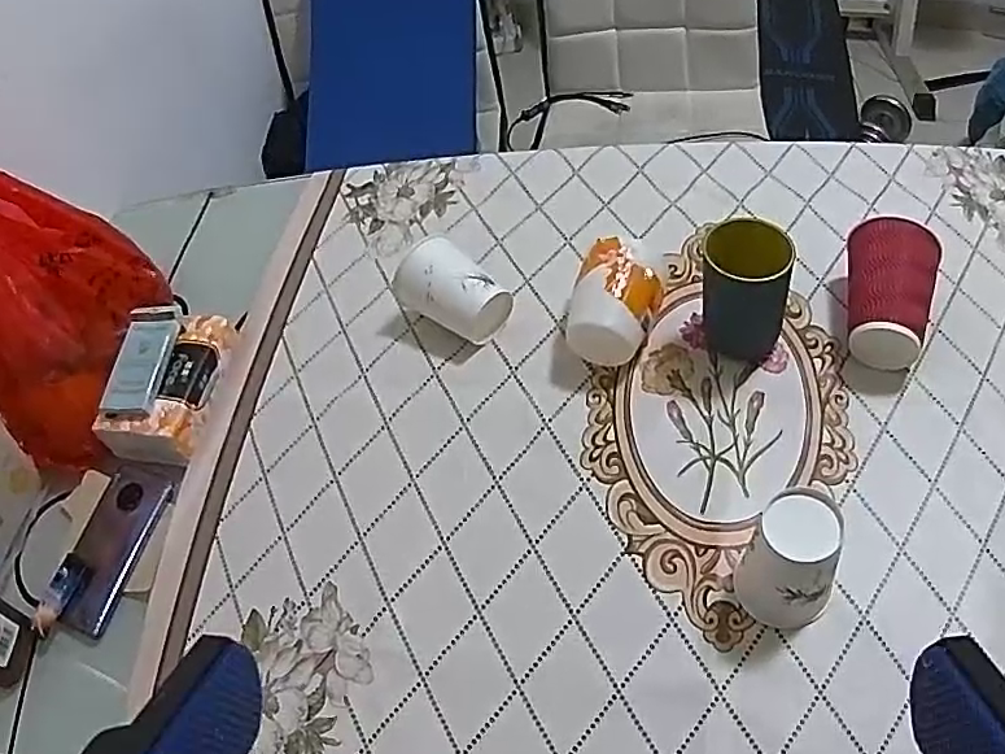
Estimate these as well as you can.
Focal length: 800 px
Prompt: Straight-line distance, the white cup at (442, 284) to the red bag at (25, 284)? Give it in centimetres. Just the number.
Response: 39.7

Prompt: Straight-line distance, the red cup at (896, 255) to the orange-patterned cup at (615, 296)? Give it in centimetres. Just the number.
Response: 24.0

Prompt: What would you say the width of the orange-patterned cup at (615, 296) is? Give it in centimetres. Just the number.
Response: 6.7

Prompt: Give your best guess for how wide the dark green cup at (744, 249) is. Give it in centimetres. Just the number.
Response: 6.6

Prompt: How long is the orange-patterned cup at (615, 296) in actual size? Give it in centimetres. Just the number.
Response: 10.4

